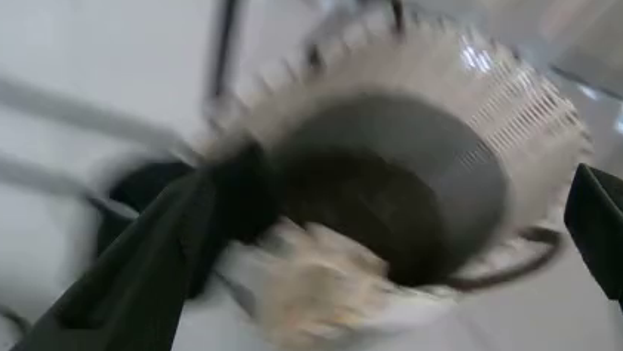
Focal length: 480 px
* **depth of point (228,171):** 39.9 cm
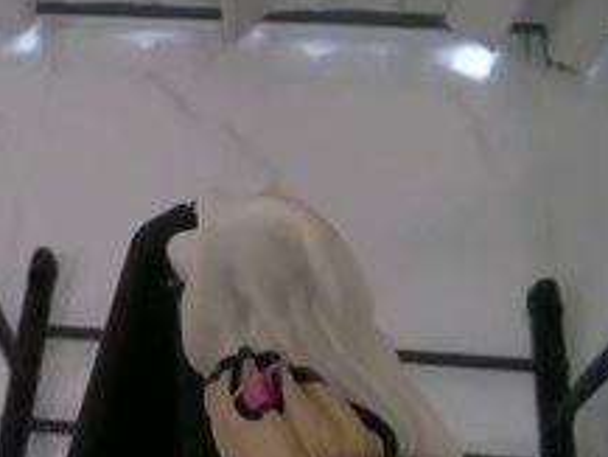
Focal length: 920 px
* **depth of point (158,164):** 144.4 cm
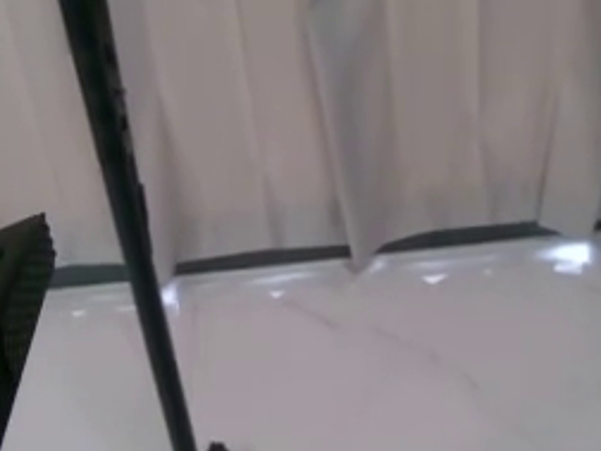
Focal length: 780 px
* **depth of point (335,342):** 127.9 cm
